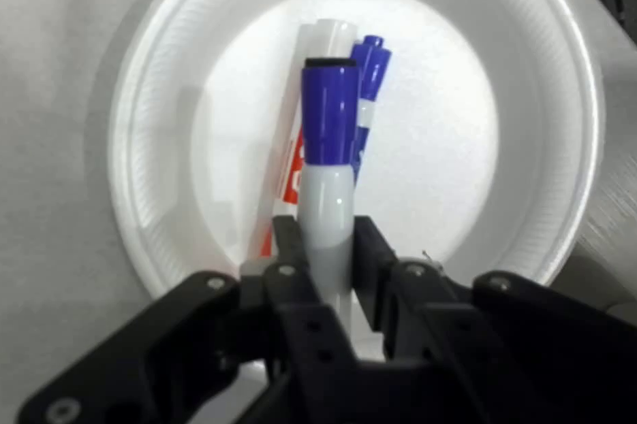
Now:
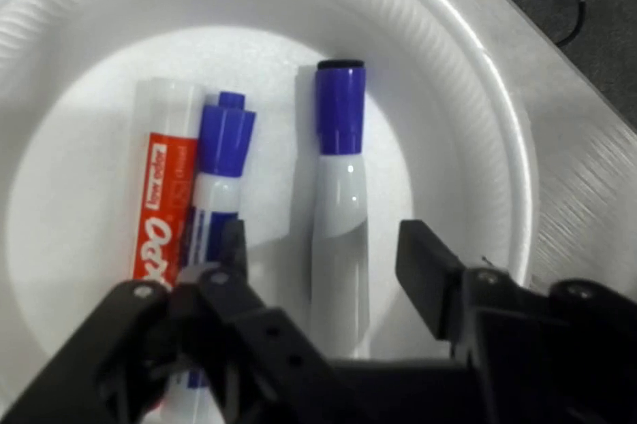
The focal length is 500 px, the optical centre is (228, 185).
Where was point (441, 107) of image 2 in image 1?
[532, 58]
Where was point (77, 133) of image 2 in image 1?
[258, 55]
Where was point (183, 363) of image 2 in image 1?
on the gripper
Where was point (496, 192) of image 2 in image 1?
[568, 127]
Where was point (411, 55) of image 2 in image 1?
[513, 16]
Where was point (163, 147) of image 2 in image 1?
hidden
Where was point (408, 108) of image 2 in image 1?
[504, 59]
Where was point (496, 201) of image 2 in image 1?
[568, 135]
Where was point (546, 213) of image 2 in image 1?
[600, 158]
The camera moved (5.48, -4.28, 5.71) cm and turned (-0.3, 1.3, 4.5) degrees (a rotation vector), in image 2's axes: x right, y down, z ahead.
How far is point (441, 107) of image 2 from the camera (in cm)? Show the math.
Match in image 1: (532, 58)
Lens distortion: small
With the camera's turn undone = (532, 58) rotated by (0.3, -1.3, -4.5) degrees = (506, 34)
Disparity in y = 34 - 107 = -73 px
Pixels from centre = 34 - 185 = -151 px
Depth = (focal length × move down - pixels from centre × move ahead) / disparity = (500 × (-4.28) - (-151) × 5.71) / (-73) = (-2140 - (-862.21)) / (-73) = -1277.79 / (-73) = 17.5 cm
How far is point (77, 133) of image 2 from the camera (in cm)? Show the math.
Match in image 1: (258, 55)
Lens distortion: small
With the camera's turn undone = (258, 55) rotated by (0.3, -1.3, -4.5) degrees = (236, 51)
Disparity in x = 236 - 77 = 159 px
Pixels from centre = 236 - 228 = 8 px
Depth = (focal length × move right - pixels from centre × move ahead) / disparity = (500 × 5.48 - 8 × 5.71) / 159 = (2740 - 45.68) / 159 = 2694.32 / 159 = 16.9 cm
